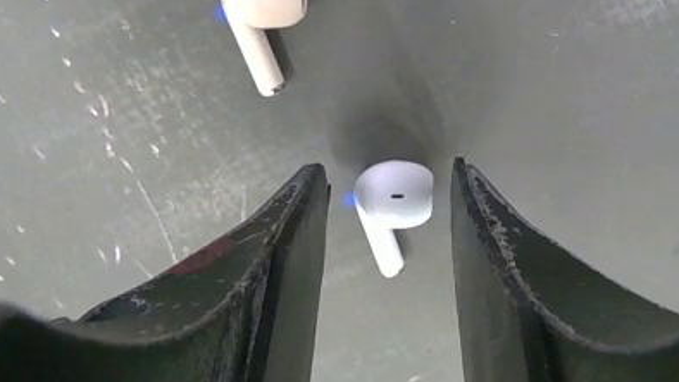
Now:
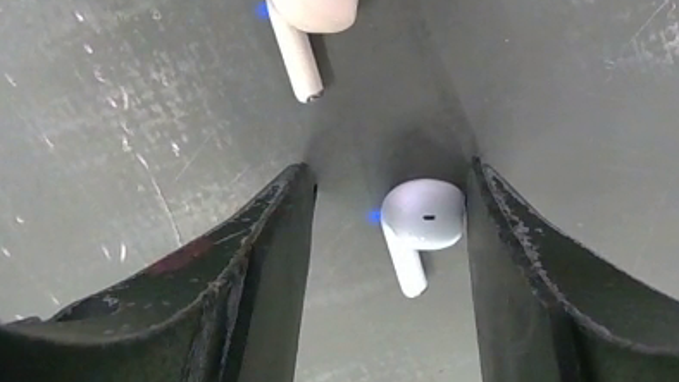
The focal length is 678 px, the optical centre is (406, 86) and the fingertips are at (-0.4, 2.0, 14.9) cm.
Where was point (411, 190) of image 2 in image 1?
[380, 172]
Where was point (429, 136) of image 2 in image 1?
[393, 119]
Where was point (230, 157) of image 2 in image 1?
[206, 154]
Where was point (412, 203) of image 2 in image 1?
[382, 184]
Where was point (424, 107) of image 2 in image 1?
[384, 91]
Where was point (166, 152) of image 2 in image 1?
[147, 154]
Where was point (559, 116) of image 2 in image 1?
[512, 91]
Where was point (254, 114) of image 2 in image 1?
[224, 111]
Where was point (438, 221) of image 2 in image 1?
[407, 199]
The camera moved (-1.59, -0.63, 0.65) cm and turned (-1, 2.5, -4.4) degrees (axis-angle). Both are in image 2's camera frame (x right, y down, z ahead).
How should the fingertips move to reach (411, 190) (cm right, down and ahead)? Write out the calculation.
Same point in image 1: (380, 172)
Lens distortion: small
With the camera's turn undone = (380, 172) rotated by (1, -2.5, 4.4) degrees = (344, 157)
Shift in x = 344 − 411 = -67 px
Pixels from centre = 344 − 406 = -62 px
Depth = (focal length × move right − pixels from centre × move ahead) ÷ shift = (678 × (-1.59) − (-62) × 0.65) ÷ (-67) = (-1078.02 − (-40.3)) ÷ (-67) = -1037.72 ÷ (-67) = 15.5 cm
Right of the camera = (x − centre x) × depth ÷ focal length = (411 − 406) × 15.5 ÷ 678 = 0.1 cm
Down from the camera = (y − centre y) × depth ÷ focal length = (190 − 86) × 15.5 ÷ 678 = 2.4 cm
Offset = (right, down, depth) − fingertips = (0.1, 2.4, 15.5) − (-0.4, 2.0, 14.9) = (0.5, 0.4, 0.6) cm
Between the fingers? yes
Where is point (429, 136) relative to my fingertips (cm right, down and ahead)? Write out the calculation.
Same point in image 1: (393, 119)
Lens distortion: small
With the camera's turn undone = (393, 119) rotated by (1, -2.5, 4.4) degrees = (361, 105)
Shift in x = 361 − 429 = -68 px
Pixels from centre = 361 − 406 = -45 px
Depth = (focal length × move right − pixels from centre × move ahead) ÷ shift = (678 × (-1.59) − (-45) × 0.65) ÷ (-68) = (-1078.02 − (-29.25)) ÷ (-68) = -1048.77 ÷ (-68) = 15.4 cm
Right of the camera = (x − centre x) × depth ÷ focal length = (429 − 406) × 15.4 ÷ 678 = 0.5 cm
Down from the camera = (y − centre y) × depth ÷ focal length = (136 − 86) × 15.4 ÷ 678 = 1.1 cm
Offset = (right, down, depth) − fingertips = (0.5, 1.1, 15.4) − (-0.4, 2.0, 14.9) = (0.9, -0.9, 0.5) cm
Between the fingers? maybe
